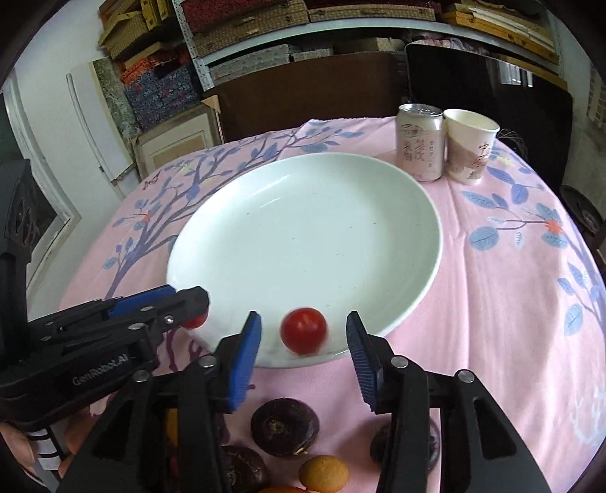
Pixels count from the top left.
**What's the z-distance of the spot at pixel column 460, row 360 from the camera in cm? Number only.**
12.4

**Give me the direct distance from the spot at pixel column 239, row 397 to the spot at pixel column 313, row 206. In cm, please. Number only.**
21.5

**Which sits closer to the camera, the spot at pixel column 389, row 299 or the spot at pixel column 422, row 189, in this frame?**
spot at pixel column 389, row 299

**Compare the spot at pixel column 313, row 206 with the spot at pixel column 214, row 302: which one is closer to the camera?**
spot at pixel column 214, row 302

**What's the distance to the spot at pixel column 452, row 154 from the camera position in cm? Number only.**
22.1

